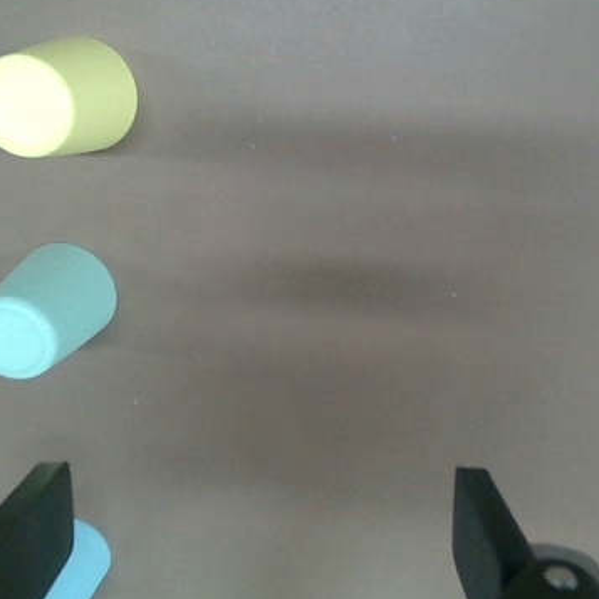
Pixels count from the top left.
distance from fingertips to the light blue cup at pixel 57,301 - 29.6 centimeters
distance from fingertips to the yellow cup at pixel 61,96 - 26.6 centimeters
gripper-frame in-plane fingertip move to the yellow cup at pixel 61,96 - 12.4 centimeters left, 11.8 centimeters up
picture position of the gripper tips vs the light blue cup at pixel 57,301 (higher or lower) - lower
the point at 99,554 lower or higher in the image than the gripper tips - lower
